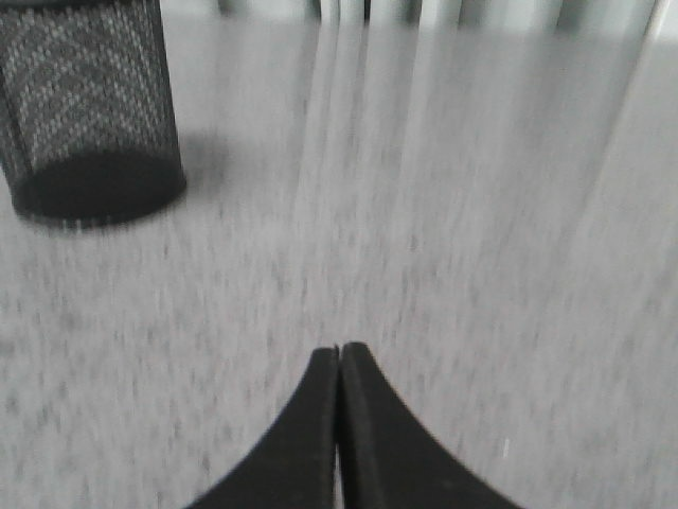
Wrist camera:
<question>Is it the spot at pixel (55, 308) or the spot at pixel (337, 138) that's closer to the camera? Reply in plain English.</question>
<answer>It's the spot at pixel (55, 308).</answer>
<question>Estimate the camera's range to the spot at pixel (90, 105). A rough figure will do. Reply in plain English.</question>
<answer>Its depth is about 8 inches.</answer>
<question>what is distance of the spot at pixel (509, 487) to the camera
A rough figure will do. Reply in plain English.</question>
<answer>Looks like 6 inches.</answer>
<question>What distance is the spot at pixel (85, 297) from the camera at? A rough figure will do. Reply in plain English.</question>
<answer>Roughly 8 inches.</answer>
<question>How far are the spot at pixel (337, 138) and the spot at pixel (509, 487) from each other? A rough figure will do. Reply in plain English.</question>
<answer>10 inches or so.</answer>
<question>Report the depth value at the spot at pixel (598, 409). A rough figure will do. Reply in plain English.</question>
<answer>Estimated at 7 inches.</answer>
